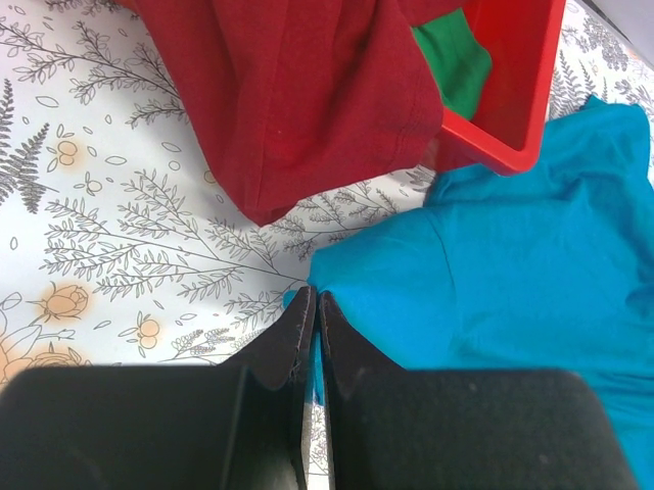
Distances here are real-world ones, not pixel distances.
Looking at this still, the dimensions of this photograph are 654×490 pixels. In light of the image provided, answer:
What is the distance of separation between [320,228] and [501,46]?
20.4 centimetres

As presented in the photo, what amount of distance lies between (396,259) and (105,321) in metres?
0.193

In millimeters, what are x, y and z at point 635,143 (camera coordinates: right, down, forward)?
(333, -111, 417)

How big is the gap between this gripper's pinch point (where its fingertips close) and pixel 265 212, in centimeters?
8.5

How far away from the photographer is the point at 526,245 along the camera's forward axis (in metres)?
0.372

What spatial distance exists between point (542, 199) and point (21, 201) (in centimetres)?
41.4

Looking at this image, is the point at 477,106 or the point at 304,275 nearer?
the point at 304,275

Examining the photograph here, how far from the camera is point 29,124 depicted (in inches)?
8.35

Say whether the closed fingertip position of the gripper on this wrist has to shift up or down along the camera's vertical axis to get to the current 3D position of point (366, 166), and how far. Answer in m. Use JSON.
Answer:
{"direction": "up", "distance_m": 0.063}

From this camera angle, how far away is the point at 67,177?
218 mm

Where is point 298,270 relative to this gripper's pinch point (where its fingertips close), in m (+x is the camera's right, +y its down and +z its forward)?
(-0.012, -0.004, 0.120)

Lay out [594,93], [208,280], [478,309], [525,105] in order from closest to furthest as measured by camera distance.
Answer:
1. [208,280]
2. [525,105]
3. [478,309]
4. [594,93]

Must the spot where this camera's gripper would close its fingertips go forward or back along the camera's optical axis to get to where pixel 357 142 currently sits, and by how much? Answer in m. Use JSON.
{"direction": "forward", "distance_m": 0.053}

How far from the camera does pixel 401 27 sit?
188 millimetres

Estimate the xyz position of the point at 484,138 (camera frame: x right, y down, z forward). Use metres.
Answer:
(0.100, -0.067, 0.240)

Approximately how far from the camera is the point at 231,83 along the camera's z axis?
0.615 feet

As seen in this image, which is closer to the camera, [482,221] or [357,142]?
[357,142]

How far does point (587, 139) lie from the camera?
399 millimetres

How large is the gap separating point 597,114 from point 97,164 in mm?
447

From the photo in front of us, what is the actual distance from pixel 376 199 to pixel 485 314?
148 mm

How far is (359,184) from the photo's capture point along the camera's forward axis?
0.962ft

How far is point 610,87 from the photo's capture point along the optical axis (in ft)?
1.432

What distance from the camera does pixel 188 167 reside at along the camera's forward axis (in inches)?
9.62

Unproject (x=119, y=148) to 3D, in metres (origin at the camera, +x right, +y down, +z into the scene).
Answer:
(-0.115, -0.058, 0.229)

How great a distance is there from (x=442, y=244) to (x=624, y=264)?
24.6 centimetres

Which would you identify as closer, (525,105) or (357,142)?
(357,142)

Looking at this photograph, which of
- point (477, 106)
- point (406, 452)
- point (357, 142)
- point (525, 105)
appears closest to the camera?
point (406, 452)
